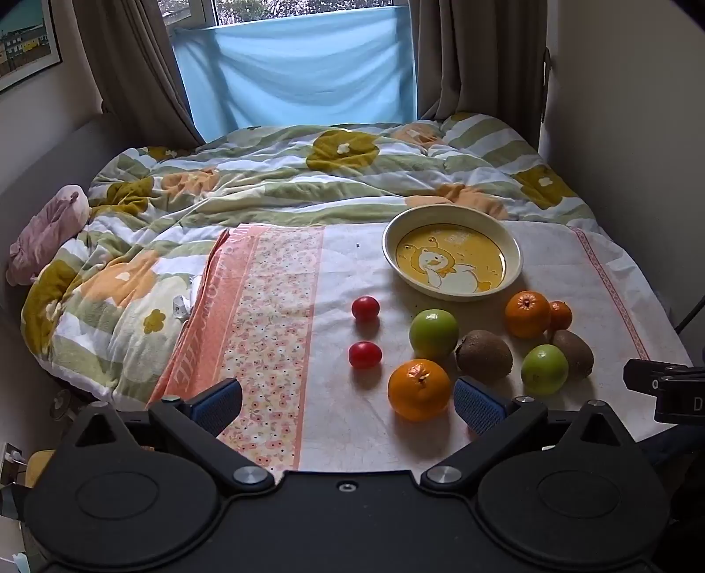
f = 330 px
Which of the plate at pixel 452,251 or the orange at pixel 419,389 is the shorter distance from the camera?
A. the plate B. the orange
B
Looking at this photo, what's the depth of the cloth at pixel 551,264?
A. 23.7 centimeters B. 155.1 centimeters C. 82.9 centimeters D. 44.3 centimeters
D
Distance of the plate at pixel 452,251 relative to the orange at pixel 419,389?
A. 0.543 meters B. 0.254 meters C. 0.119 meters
B
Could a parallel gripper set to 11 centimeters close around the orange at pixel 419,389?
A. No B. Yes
B
